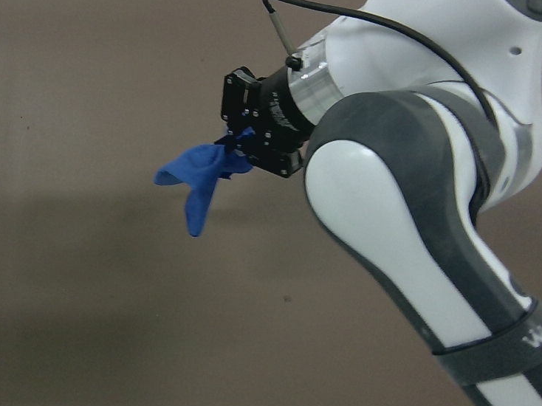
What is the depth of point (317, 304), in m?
0.84
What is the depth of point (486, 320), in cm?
26.4
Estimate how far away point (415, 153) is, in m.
0.27
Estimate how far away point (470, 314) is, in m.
0.27
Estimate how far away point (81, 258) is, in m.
0.84
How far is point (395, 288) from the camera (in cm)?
30.2
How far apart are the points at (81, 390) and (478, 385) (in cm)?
67.3
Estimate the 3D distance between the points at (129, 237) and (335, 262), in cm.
34.8
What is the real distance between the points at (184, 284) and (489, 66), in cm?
61.2
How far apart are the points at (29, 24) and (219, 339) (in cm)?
63.1
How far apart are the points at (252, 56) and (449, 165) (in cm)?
63.1
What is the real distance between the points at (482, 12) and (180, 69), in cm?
62.0
